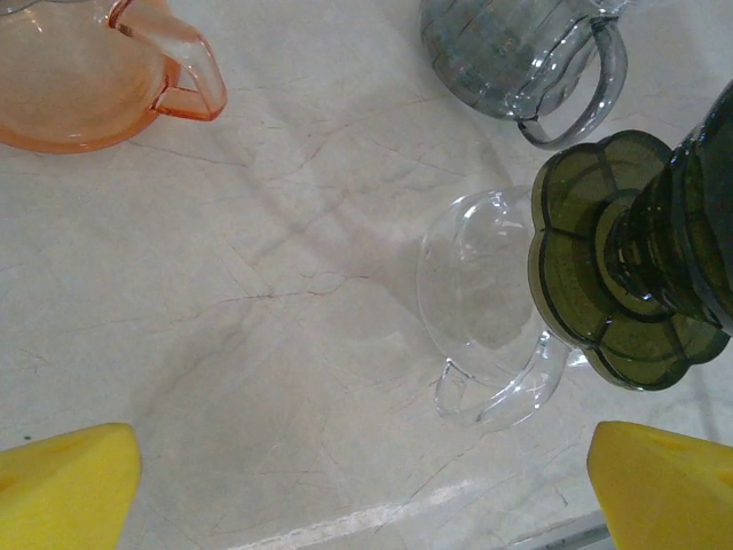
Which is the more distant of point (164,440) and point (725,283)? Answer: point (164,440)
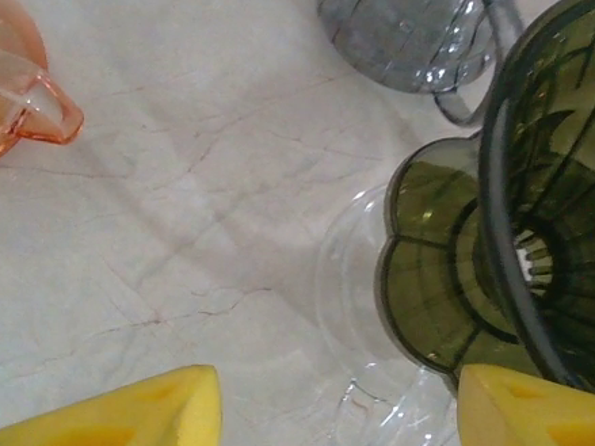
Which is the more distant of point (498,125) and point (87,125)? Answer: point (87,125)
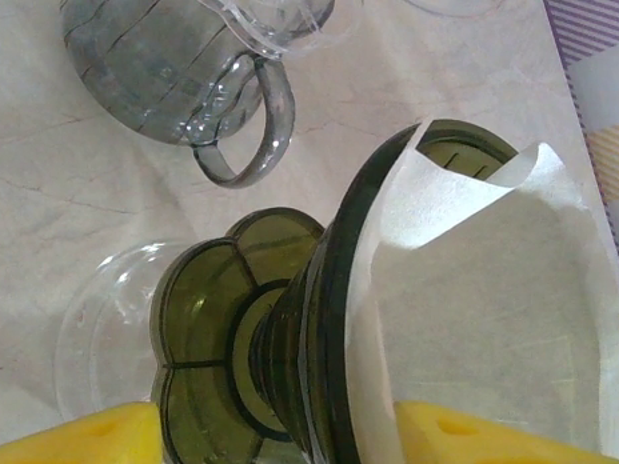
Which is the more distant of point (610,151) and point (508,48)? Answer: point (610,151)
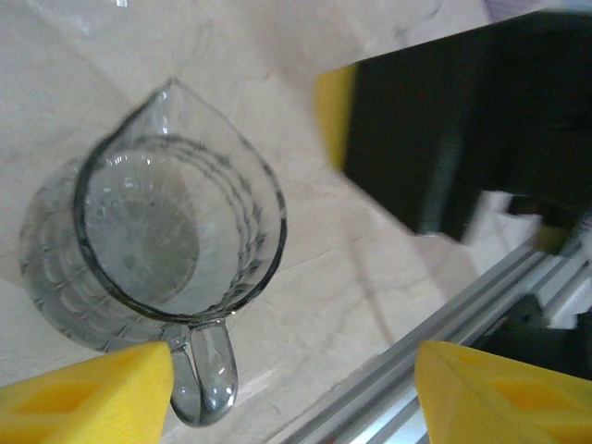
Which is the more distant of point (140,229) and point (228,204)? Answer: point (228,204)
